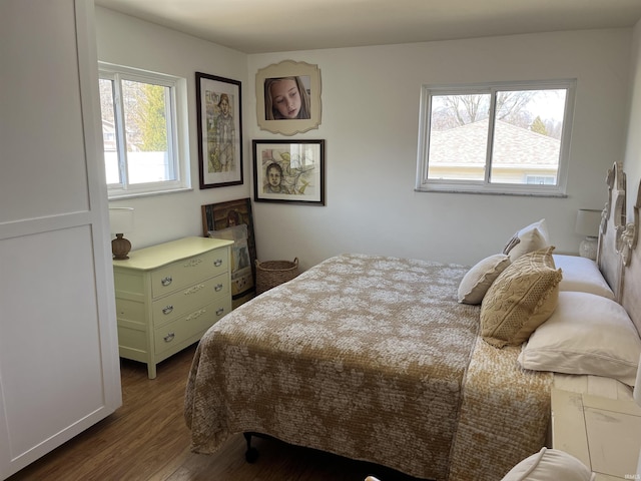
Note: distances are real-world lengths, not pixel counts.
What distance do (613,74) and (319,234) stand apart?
272cm

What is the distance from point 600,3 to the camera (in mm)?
2859

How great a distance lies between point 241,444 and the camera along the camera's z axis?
2396mm

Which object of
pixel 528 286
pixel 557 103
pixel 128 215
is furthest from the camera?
pixel 557 103

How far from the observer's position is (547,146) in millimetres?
3818

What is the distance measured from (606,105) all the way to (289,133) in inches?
104

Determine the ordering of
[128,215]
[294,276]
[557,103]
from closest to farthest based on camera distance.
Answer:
[128,215], [557,103], [294,276]

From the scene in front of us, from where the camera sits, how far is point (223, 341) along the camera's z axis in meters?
2.16

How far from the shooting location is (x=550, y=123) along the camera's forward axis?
12.4 ft

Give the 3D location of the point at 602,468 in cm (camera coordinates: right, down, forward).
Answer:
(71, 58, 119)

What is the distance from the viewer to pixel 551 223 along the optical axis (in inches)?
149

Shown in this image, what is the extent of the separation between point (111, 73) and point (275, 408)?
2533mm

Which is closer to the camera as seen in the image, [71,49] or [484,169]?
[71,49]

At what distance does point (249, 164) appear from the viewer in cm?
471

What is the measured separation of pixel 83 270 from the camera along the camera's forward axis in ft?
7.57

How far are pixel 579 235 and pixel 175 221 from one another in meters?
3.23

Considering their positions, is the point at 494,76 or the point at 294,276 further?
the point at 294,276

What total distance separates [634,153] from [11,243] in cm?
335

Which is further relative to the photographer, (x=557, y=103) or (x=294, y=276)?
(x=294, y=276)

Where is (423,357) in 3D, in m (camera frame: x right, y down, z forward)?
(0.42, 0.47, 1.90)

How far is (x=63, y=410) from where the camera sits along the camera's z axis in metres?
2.27

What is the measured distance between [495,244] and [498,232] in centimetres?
10

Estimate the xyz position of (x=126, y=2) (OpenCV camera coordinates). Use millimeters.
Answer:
(-1217, -1493, 2945)
